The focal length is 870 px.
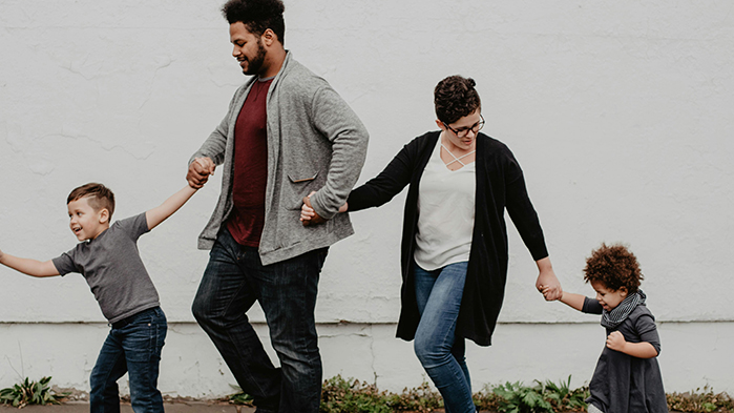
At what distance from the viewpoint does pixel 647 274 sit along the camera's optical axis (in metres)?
4.97

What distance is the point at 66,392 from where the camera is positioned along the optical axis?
4.66 m

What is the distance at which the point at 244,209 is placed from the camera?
3.70 meters

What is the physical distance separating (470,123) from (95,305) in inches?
91.6

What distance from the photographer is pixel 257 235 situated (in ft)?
12.0

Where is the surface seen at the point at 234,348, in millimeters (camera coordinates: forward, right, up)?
(3746, -570, -610)

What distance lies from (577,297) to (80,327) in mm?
2611

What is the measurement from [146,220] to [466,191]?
53.3 inches

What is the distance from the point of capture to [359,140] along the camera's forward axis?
11.5 feet

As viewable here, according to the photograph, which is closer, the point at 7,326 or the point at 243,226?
the point at 243,226

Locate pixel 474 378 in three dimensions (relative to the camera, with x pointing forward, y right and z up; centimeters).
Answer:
(490, 60, -96)

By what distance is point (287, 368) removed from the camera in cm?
368

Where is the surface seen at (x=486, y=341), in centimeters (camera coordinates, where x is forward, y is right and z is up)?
(363, 49, -56)

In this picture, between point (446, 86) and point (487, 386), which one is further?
point (487, 386)

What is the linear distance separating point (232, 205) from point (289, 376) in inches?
30.2

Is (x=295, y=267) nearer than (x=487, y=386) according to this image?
Yes

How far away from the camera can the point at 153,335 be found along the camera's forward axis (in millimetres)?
3628

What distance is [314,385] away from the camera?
146 inches

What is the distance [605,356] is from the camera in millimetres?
3736

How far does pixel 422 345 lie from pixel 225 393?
1600mm

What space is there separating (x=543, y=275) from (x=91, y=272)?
192 cm
